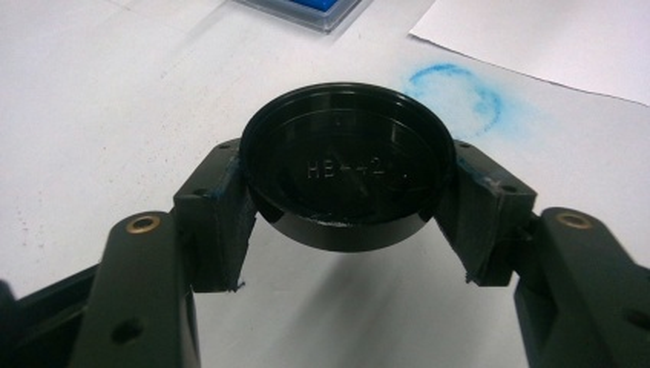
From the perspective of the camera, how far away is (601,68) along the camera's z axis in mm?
160

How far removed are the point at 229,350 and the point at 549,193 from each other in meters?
0.14

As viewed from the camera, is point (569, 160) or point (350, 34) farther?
point (350, 34)

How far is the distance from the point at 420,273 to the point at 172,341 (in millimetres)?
100

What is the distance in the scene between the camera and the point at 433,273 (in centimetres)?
12.7

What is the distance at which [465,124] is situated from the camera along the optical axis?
0.513 feet

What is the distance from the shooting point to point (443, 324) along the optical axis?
11.8 centimetres

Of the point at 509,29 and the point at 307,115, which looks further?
the point at 509,29

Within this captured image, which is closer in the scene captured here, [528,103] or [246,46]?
[528,103]

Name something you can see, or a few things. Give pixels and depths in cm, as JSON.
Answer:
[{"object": "black cap", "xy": [348, 170], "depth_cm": 10.2}]

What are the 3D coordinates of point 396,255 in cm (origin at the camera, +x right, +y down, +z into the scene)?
(2.9, 2.9, 13.2)

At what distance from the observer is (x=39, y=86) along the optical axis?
21.7cm

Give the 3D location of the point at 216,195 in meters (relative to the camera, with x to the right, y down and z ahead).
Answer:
(-0.024, 0.003, 0.074)

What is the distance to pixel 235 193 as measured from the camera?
0.281 feet

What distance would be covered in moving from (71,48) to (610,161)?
325 millimetres

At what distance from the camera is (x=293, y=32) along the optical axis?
0.673 ft

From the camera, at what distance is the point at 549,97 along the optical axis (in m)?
0.16

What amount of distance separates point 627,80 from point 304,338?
0.611 ft
